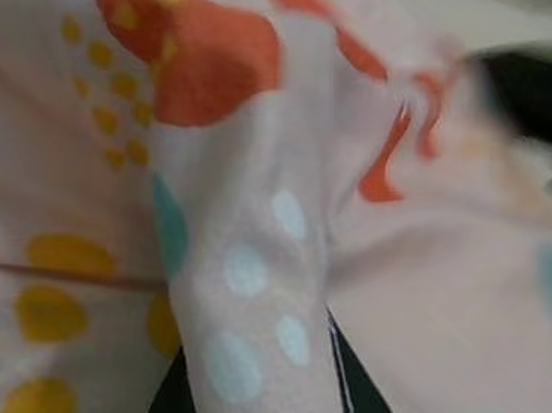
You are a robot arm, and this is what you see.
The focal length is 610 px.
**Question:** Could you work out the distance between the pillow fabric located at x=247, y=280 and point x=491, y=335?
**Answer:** ~8.6 cm

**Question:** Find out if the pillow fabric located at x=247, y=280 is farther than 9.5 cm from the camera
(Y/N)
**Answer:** N

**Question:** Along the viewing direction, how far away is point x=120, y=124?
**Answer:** Close to 9.9 cm.

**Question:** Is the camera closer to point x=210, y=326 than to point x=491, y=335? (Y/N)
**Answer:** Y

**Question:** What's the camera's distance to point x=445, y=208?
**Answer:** Somewhere near 16.0 cm.

